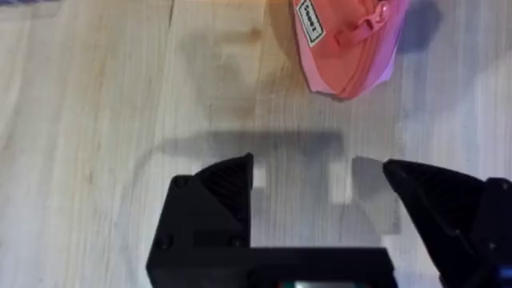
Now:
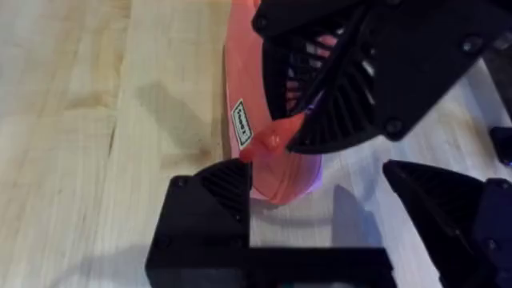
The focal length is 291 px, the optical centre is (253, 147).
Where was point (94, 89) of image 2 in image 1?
out of view
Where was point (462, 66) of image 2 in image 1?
out of view
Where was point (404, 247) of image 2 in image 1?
[438, 148]
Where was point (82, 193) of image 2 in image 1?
[147, 60]
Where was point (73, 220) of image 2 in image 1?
[141, 82]
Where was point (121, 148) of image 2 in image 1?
[179, 21]
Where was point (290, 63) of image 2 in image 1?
out of view
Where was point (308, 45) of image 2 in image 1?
out of view
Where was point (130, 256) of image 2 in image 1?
[185, 117]
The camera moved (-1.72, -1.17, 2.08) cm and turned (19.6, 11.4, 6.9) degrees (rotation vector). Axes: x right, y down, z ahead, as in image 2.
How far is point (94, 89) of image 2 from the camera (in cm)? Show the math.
Match in image 1: out of view, so can't triangulate
Depth ≈ 29.0 cm
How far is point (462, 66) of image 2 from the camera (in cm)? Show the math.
Match in image 1: out of view, so can't triangulate
Depth ≈ 9.8 cm
